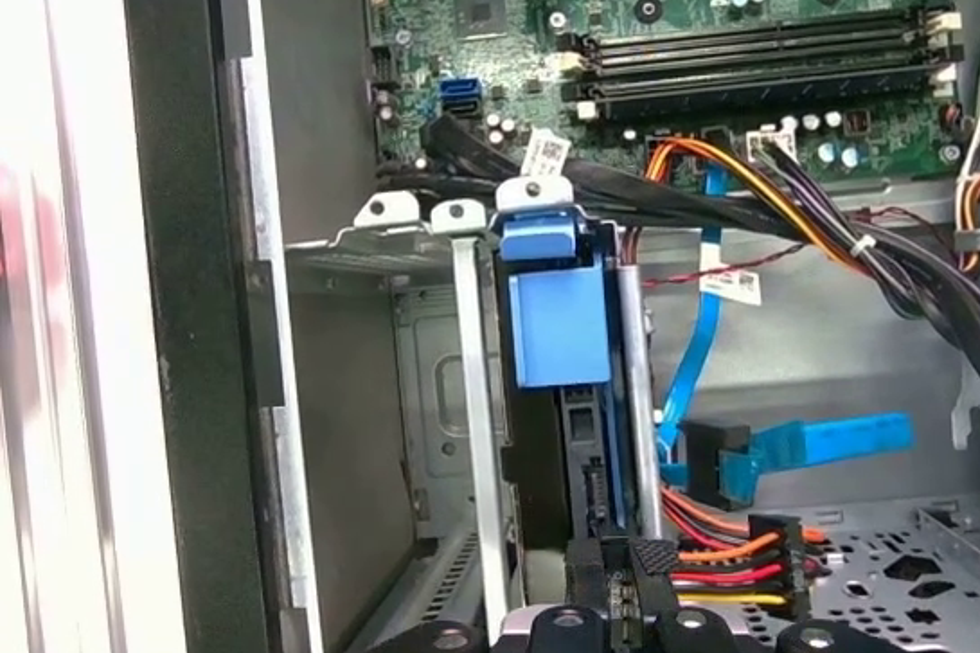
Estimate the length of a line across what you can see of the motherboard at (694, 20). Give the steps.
Physical size ≈ 23.8 cm
Endpoints: (369, 20), (957, 20)
Size in the image = 957 − 369 = 588 px
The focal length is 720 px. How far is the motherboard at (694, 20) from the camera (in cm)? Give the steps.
Distance = focal length × physical size / size in the image = 720 × 23.8 / 588 = 29.1 cm
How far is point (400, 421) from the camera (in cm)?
31.0
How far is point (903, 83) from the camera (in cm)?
28.1
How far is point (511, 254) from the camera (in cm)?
15.8
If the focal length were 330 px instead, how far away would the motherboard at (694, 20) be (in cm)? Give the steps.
Distance = focal length × physical size / size in the image = 330 × 23.8 / 588 = 13.4 cm
